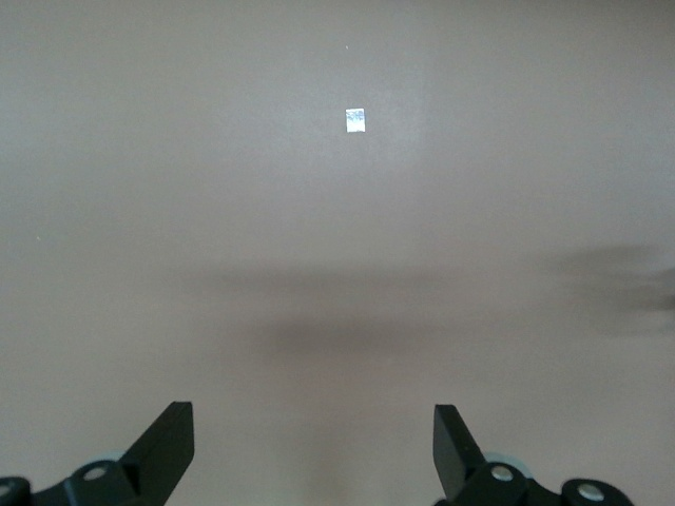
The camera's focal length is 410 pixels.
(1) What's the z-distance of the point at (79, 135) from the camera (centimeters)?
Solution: Looks like 55.1 centimeters.
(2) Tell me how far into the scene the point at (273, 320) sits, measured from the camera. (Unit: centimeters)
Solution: 59.6 centimeters.
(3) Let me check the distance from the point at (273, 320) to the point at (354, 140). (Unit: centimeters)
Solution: About 28.0 centimeters.
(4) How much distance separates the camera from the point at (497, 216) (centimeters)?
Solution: About 57.0 centimeters.
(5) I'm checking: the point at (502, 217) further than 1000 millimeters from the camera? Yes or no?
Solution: No.
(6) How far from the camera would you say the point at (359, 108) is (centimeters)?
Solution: Approximately 54.5 centimeters.
